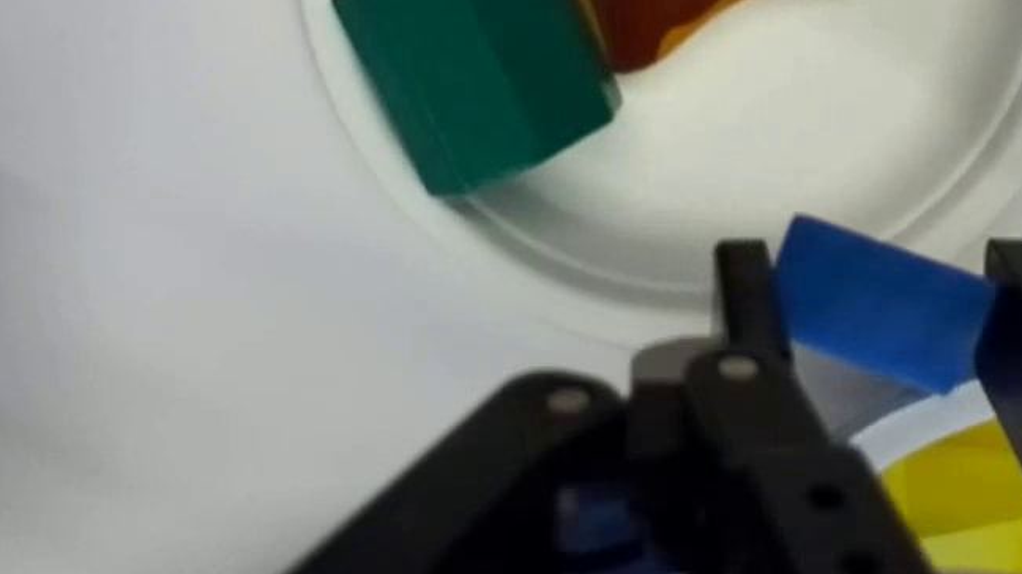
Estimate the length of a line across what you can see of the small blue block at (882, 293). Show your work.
Physical size ≈ 1.8 cm
Edges: (857, 367), (898, 249)
Size in pixels = √((898 − 857)² + (367 − 249)²) = 125 px
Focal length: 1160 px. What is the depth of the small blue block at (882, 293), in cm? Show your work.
Distance = focal length × physical size ÷ size in pixels = 1160 × 1.8 ÷ 125 = 16.7 cm
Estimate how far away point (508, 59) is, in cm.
19.1
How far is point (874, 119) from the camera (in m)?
0.226
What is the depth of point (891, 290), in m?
0.164
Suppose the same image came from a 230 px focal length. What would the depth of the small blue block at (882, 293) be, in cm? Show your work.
Distance = focal length × physical size ÷ size in pixels = 230 × 1.8 ÷ 125 = 3.3 cm
